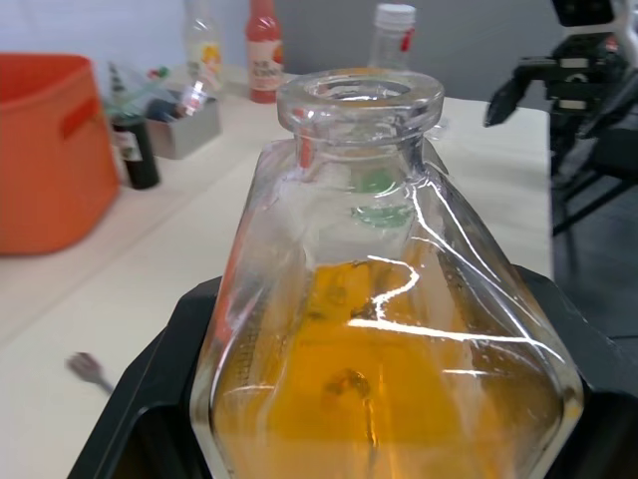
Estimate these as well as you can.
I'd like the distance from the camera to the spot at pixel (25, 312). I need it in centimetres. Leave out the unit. 32.7
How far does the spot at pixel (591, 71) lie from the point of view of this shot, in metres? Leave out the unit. 0.324
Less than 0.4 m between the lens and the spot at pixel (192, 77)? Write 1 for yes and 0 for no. 0
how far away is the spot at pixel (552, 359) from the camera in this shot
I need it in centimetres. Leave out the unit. 5.9
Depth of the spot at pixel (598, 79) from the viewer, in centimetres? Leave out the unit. 32.2
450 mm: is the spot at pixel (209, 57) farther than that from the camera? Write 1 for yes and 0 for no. 1
